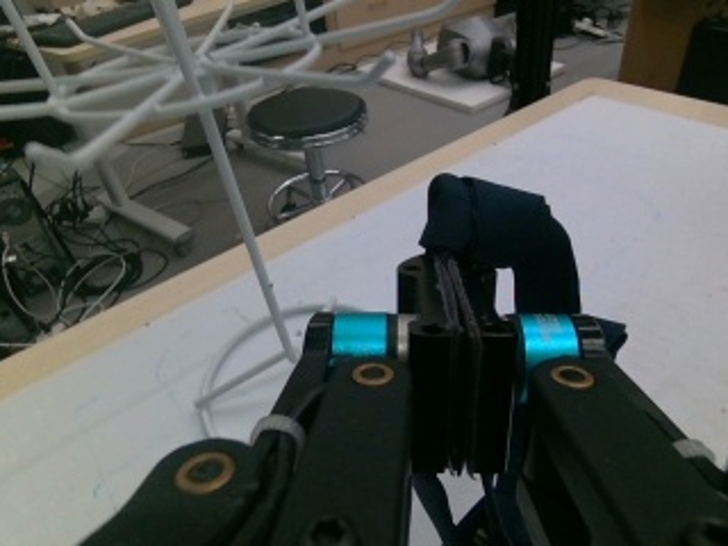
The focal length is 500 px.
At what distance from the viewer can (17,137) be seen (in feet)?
7.662

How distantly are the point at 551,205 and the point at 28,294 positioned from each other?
1499mm

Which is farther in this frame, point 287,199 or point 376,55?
point 376,55

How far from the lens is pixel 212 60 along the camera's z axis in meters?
0.190

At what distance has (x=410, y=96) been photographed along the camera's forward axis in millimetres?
2499

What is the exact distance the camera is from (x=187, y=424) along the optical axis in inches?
12.40

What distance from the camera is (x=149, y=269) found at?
5.299 ft

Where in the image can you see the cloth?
(497, 233)

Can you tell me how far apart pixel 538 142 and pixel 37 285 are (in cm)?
147.9

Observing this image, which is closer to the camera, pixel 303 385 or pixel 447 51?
pixel 303 385

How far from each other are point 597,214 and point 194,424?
364 millimetres

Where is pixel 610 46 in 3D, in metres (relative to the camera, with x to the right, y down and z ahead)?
(1.426, -1.309, 2.752)

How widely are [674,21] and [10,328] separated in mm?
2484

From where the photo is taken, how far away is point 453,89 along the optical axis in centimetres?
237.8

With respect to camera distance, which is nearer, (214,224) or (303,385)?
(303,385)

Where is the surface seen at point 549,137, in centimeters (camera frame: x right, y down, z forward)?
(21.3, -15.5, 55.3)

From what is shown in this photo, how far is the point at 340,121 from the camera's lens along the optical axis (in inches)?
48.86

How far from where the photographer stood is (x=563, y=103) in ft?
2.207
